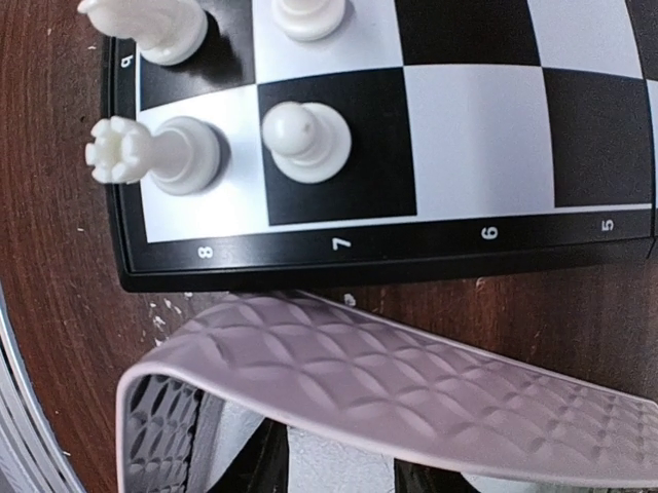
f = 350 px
Operator: Estimate depth: point (89, 386). Give it in centimetres. Number only.
Robot: 11.3
Operator: Which is further into the scene, point (531, 297) or point (637, 205)?
Robot: point (531, 297)
Operator: How much farther than point (382, 84) is point (81, 82) from the camera in centimetres? Number only.
Robot: 2.5
Operator: Along the viewing direction, how far away is point (282, 66) in centimetres? Number only.
Robot: 6.7
Operator: Give the depth of point (548, 127) relative to the camera. Give it in centimetres. Number only.
Robot: 6.3
Operator: how far is point (548, 127) from point (637, 205) in real life
Give it in centimetres. Number only.
Robot: 3.2
